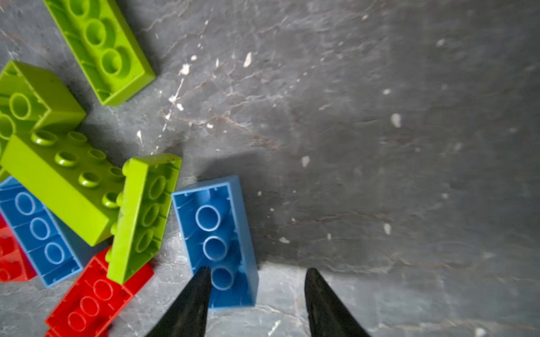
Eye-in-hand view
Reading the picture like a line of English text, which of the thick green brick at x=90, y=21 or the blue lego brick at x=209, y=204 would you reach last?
the blue lego brick

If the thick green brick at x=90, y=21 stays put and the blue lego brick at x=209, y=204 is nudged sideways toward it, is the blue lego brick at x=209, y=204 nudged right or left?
left

